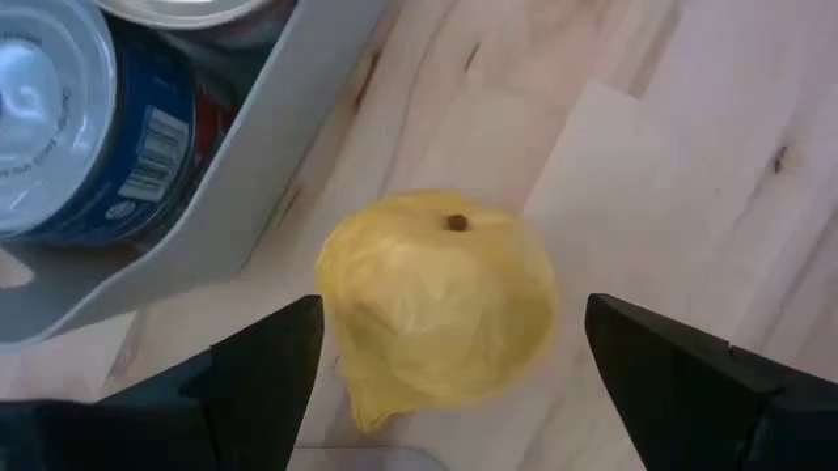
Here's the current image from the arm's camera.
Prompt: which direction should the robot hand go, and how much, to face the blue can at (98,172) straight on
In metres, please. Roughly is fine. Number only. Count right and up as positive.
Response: [-0.10, 0.03]

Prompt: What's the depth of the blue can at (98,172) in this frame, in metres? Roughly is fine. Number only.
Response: 0.12

